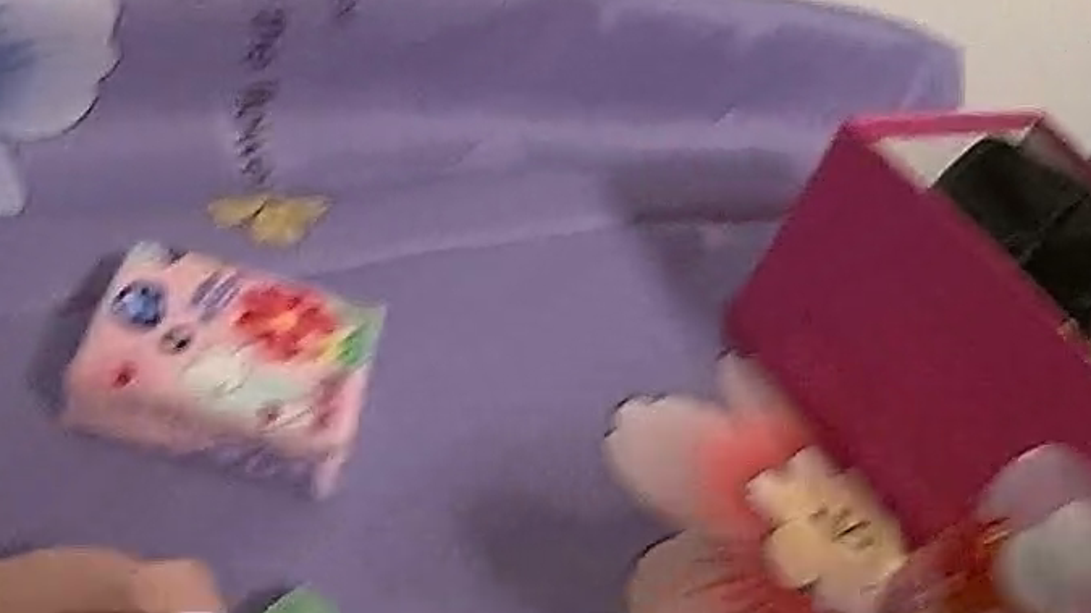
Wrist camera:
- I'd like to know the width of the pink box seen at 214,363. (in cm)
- About 7.3 centimeters, judging by the image.
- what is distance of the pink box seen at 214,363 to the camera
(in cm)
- It's 25.0 centimeters away.
